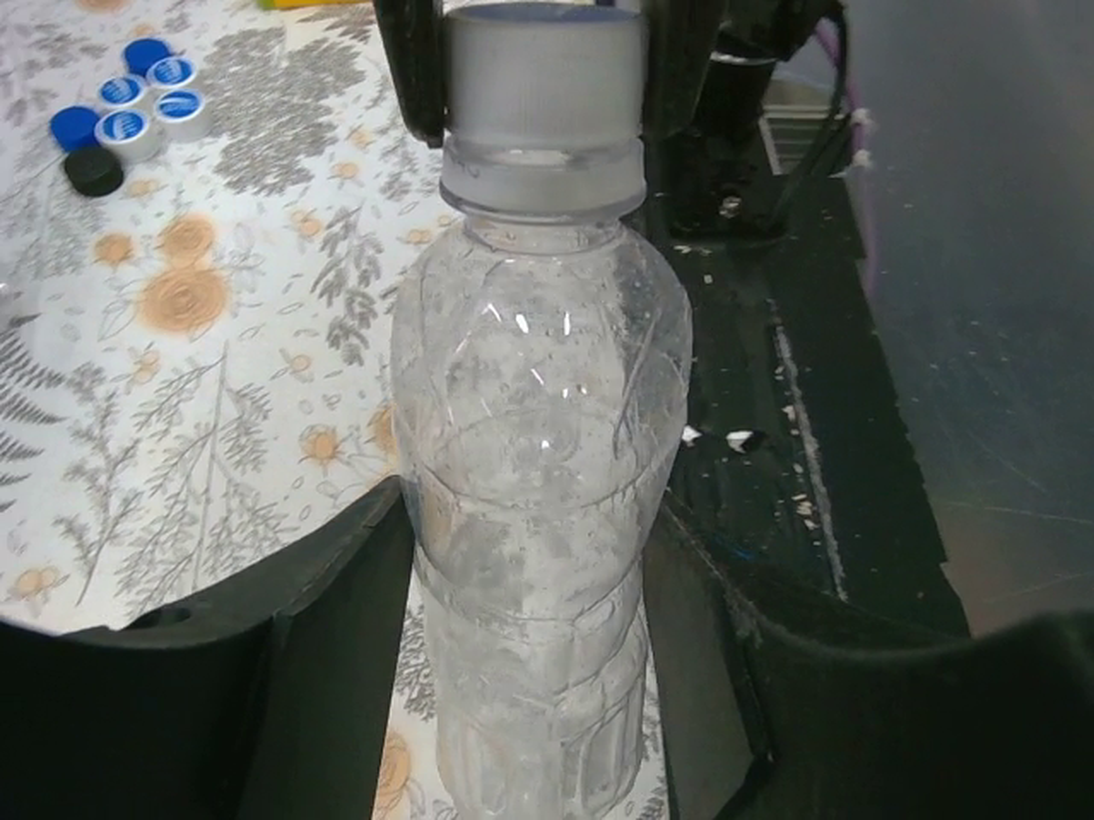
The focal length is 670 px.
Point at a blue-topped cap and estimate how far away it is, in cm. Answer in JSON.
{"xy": [74, 123], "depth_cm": 39.0}
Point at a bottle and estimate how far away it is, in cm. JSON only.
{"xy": [541, 332], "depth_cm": 10.2}
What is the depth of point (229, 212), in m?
0.381
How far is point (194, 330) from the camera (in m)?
0.345
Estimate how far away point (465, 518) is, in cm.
11.4
